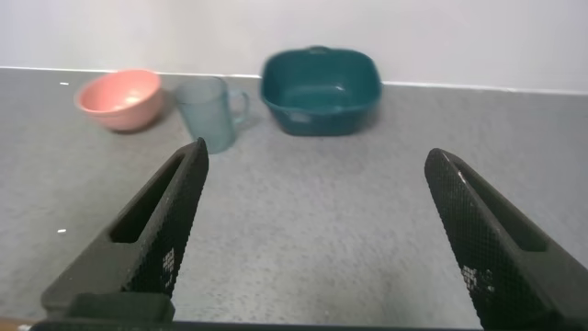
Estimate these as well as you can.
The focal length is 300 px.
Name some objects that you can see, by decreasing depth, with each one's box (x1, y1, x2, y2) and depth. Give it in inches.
- teal plastic container: [261, 47, 381, 136], 24.9 in
- pink bowl: [76, 69, 163, 131], 23.8 in
- blue translucent mug: [175, 77, 249, 154], 17.5 in

